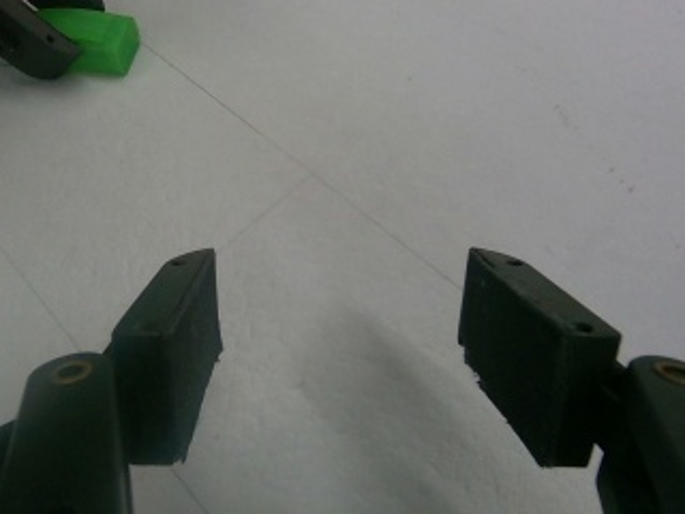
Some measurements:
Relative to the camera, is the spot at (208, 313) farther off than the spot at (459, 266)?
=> no
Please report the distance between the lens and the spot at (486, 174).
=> 16.9 centimetres
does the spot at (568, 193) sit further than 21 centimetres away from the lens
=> no
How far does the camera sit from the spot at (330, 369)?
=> 13.3 centimetres
